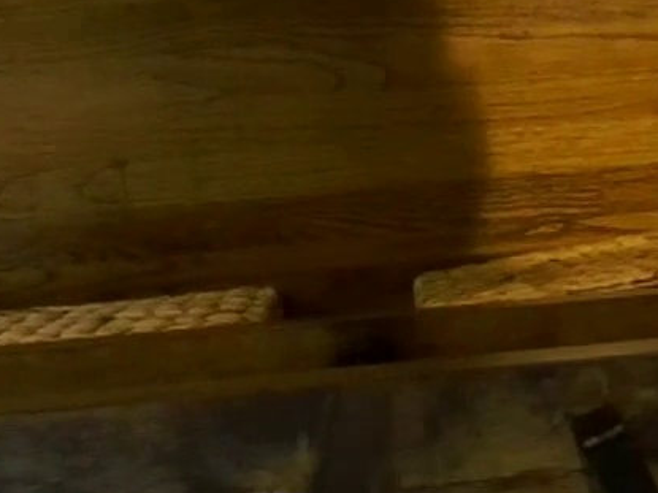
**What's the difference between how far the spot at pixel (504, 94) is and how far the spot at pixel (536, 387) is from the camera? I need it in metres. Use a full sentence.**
The extra depth of the spot at pixel (504, 94) over the spot at pixel (536, 387) is 0.76 m.

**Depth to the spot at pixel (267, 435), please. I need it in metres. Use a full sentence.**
Seen from the camera, the spot at pixel (267, 435) lies at a depth of 0.50 m.

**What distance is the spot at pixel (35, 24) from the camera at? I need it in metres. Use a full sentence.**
The camera is separated from the spot at pixel (35, 24) by 1.27 m.

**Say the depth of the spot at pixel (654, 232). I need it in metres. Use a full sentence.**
From the look of it, the spot at pixel (654, 232) is 1.24 m from the camera.

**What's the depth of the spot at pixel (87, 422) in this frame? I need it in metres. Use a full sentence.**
The camera sees the spot at pixel (87, 422) at a depth of 0.50 m.

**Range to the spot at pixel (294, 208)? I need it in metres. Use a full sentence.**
The camera is separated from the spot at pixel (294, 208) by 1.28 m.

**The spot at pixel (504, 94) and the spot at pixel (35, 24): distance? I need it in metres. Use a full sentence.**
The 3D distance between the spot at pixel (504, 94) and the spot at pixel (35, 24) comes to 0.49 m.

